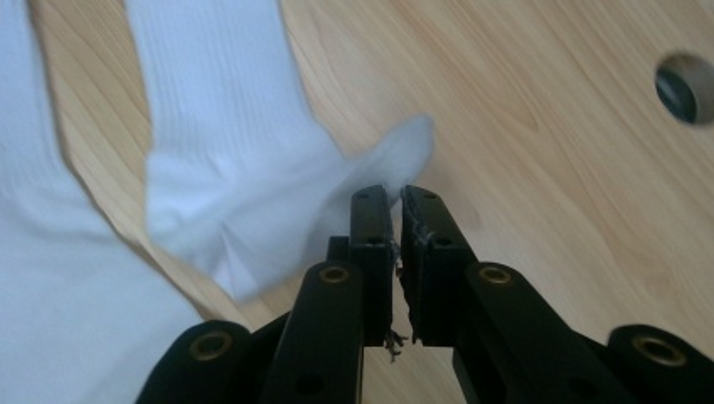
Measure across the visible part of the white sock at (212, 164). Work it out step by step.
Actual size: about 10.7 cm
Edge pixels: (154, 240), (292, 61)
Apparent size = sqrt((292 - 154)^2 + (240 - 61)^2) = 226 px
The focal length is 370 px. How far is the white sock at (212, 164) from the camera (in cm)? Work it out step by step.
Distance from the camera = focal length * actual size / apparent size = 370 * 10.7 / 226 = 17.5 cm
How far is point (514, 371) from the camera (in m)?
0.051
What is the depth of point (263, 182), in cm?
17.1
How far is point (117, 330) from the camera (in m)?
0.149
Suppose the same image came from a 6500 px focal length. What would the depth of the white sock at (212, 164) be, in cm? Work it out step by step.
Distance from the camera = focal length * actual size / apparent size = 6500 * 10.7 / 226 = 307.7 cm
